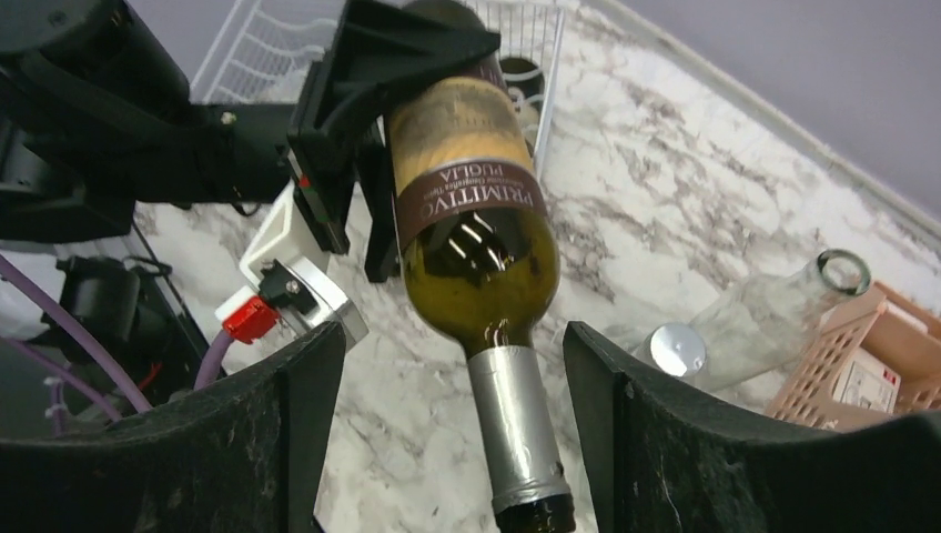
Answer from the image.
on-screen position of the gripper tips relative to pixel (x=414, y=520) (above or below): above
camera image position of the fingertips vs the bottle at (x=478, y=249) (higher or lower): lower
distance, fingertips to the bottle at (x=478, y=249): 5.8 cm
